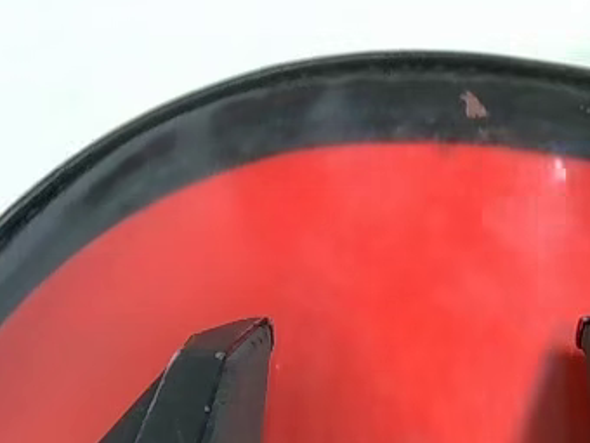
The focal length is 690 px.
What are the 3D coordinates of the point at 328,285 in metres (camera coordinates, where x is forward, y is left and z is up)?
(0.119, -0.006, -0.011)

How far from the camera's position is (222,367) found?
78mm

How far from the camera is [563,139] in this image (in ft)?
0.437

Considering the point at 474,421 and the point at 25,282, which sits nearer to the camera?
the point at 474,421

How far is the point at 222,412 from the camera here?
0.235 feet

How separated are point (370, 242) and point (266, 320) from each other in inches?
1.02

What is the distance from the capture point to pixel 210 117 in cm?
15.3

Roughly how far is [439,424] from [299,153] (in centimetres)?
6.5

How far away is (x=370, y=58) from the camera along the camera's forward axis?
0.153 m

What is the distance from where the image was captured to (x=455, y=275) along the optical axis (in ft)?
0.383

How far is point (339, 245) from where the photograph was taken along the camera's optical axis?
12.5 centimetres

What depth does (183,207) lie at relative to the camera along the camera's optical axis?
136mm

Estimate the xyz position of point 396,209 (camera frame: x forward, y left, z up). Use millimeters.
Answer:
(129, -19, 2)

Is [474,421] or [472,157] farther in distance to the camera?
[472,157]

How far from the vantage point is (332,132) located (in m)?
0.145

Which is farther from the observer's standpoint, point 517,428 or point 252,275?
point 252,275

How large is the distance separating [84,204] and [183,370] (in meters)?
0.070

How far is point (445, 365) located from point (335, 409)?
19 mm

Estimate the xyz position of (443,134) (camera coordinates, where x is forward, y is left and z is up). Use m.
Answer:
(0.140, -0.030, 0.018)
